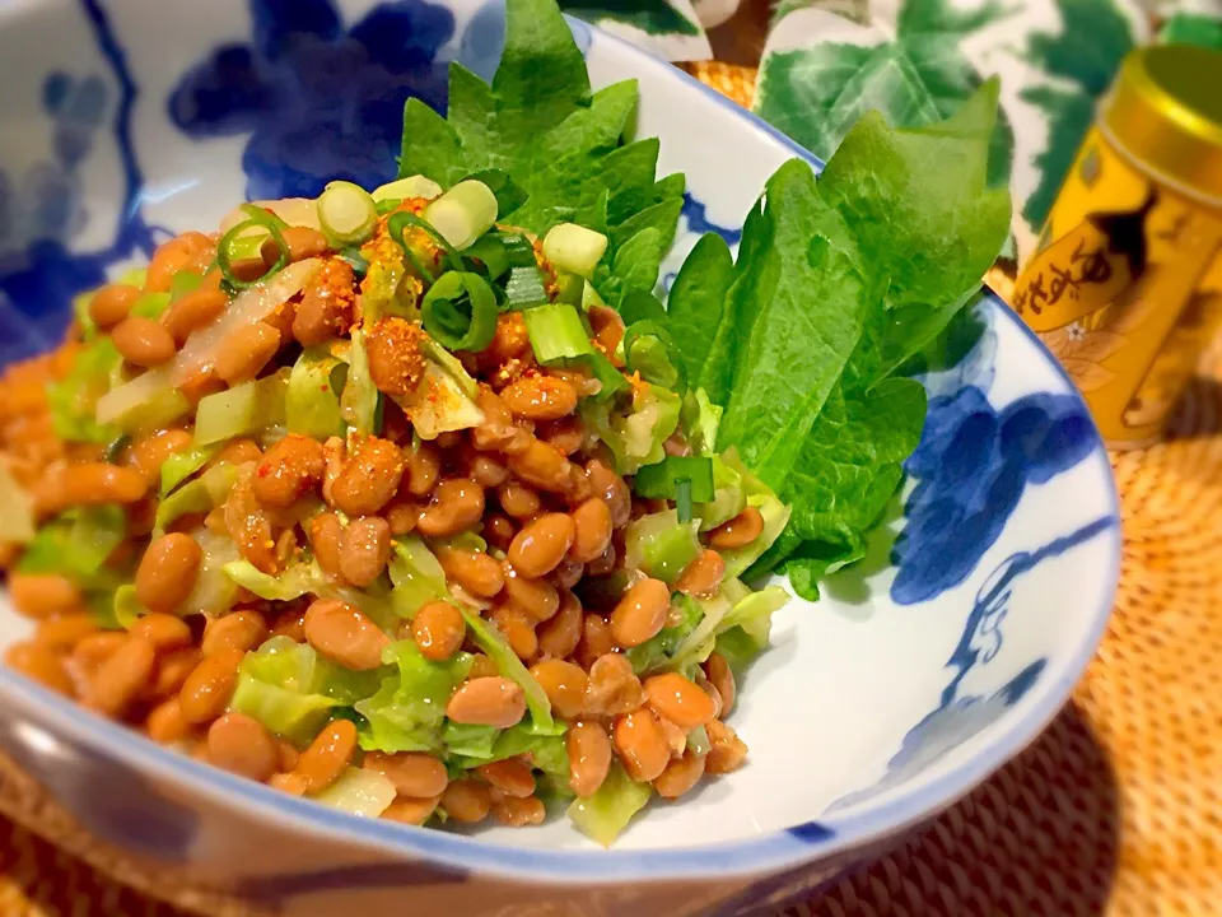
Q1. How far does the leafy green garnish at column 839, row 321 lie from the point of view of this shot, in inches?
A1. ~8.5 in

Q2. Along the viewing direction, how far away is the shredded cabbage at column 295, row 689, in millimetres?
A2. ~185 mm

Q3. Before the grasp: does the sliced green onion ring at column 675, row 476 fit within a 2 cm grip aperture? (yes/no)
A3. yes

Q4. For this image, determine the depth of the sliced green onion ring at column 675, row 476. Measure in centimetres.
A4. ~20.9 cm

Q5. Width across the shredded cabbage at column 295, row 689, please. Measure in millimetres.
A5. ~16 mm

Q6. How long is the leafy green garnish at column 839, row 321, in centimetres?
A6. ~7.6 cm

